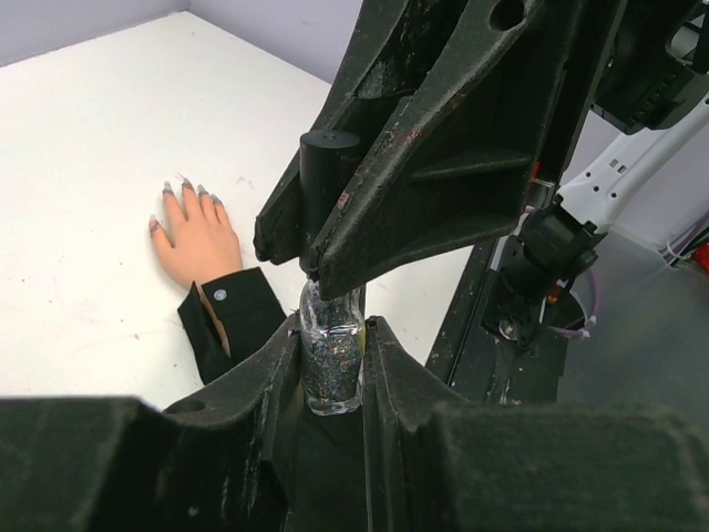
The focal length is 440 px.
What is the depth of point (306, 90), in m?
0.787
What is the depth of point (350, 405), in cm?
12.1
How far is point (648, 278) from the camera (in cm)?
70.9
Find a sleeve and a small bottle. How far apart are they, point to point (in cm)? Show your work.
Sleeve: pixel (242, 299), depth ≈ 42.0 cm
Small bottle: pixel (330, 324), depth ≈ 11.0 cm
Difference in the image plane ≈ 10.6 cm
Depth difference = 42.0 − 11.0 = 31.0 cm
Total distance = √(difference in the image plane² + depth difference²) = √(10.6² + 31.0²) = 32.8 cm
